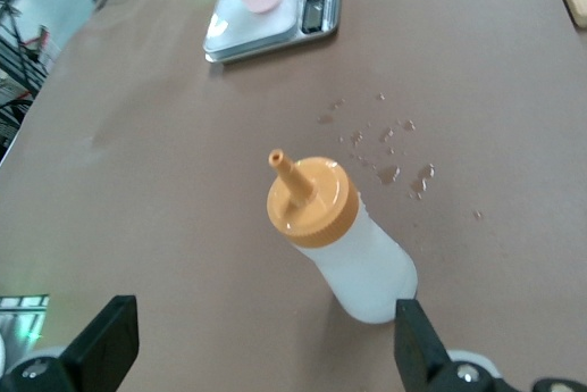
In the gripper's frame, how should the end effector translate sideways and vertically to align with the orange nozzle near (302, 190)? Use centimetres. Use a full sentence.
The sideways and vertical offset from the gripper's axis to the orange nozzle near (302, 190) is 1.4 centimetres right and 2.6 centimetres up.
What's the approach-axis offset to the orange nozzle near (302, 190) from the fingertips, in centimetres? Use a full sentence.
The axial distance from the jaws to the orange nozzle near (302, 190) is 8.7 centimetres.
